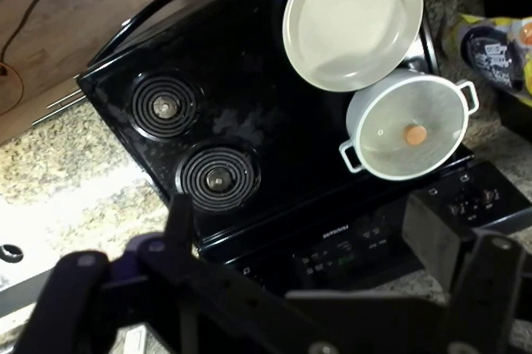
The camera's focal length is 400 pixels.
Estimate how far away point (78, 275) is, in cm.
10.0
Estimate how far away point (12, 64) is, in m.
1.725
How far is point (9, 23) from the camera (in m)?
1.642
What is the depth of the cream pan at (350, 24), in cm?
89.3
